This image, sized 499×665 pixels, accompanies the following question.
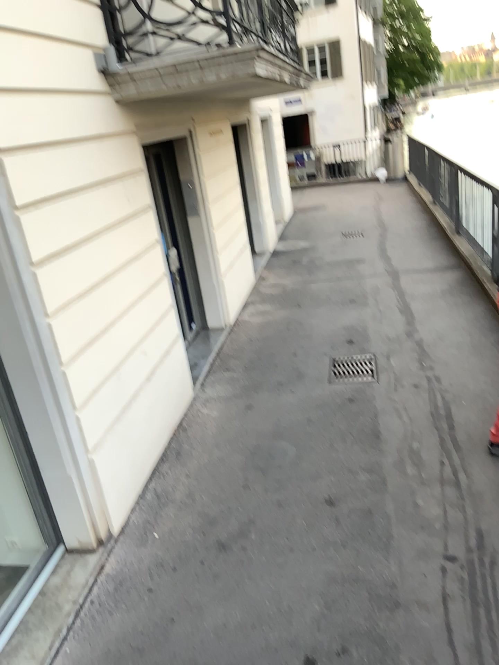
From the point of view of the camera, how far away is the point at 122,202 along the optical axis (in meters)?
3.81

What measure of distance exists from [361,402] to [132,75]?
2.88m

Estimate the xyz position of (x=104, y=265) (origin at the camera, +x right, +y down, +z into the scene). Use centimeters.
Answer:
(-92, -41, 348)

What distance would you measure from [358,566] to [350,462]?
90 cm

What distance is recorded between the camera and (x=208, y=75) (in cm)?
367

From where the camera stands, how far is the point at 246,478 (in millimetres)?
3645

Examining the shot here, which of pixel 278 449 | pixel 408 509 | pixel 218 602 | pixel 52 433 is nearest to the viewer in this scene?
pixel 218 602

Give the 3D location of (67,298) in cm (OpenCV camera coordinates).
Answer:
(-100, -17, 304)

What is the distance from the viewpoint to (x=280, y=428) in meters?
4.18

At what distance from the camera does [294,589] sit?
275 cm

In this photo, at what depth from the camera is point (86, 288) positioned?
323 centimetres

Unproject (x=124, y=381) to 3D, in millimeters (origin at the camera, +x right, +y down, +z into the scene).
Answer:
(-823, 336, 3639)

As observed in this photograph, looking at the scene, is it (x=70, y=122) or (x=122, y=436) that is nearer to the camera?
(x=70, y=122)

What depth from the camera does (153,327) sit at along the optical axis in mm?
4207

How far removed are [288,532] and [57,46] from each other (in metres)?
3.01

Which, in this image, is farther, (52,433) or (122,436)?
(122,436)

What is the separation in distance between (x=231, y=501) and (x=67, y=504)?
968 mm

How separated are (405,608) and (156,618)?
1.19 metres

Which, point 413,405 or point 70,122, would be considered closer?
point 70,122

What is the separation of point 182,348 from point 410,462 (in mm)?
2222

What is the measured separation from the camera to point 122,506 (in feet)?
11.3

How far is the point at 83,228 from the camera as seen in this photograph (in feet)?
10.6

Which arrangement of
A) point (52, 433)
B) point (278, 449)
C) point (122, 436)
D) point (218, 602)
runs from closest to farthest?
1. point (218, 602)
2. point (52, 433)
3. point (122, 436)
4. point (278, 449)
